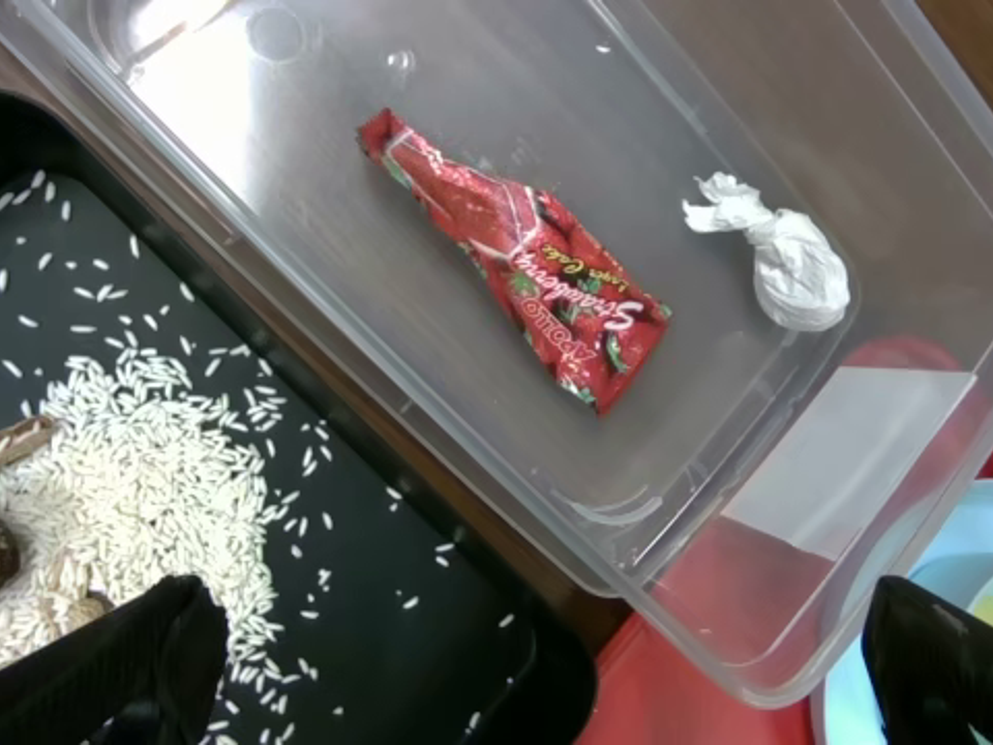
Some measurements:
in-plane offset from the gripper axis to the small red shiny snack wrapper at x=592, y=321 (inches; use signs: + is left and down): -0.7, +0.9
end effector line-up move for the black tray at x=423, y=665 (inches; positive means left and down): +1.8, +5.3
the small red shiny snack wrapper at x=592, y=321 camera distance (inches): 10.2
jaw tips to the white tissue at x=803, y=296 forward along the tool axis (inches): 7.3
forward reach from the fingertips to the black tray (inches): 4.1
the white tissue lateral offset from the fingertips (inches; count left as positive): -4.1
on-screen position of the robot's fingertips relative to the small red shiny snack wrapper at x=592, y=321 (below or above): below
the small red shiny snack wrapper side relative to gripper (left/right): right
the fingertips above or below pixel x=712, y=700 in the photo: above
